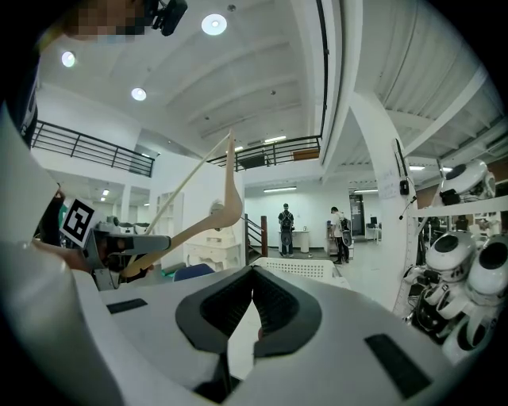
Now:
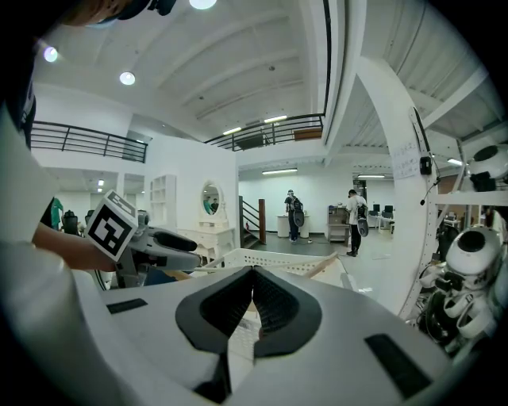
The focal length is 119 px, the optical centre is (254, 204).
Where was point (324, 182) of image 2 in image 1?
[322, 199]
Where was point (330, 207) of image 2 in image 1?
[328, 222]
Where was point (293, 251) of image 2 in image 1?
hidden
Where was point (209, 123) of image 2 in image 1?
[214, 142]
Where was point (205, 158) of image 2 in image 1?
[214, 178]
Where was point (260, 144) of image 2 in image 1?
[262, 164]
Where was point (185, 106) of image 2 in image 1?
[191, 125]
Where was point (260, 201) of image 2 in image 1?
[262, 217]
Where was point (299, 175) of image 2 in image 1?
[298, 193]
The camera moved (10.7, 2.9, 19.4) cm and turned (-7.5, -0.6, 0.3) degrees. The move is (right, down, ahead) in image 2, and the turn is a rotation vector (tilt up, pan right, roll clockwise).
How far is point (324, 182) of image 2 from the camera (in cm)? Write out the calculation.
In image 1: (322, 199)
Lens distortion: too large to triangulate
Estimated depth: about 388.2 cm
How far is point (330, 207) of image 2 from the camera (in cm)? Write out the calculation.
In image 1: (328, 222)
Lens distortion: too large to triangulate
Estimated depth: about 373.7 cm
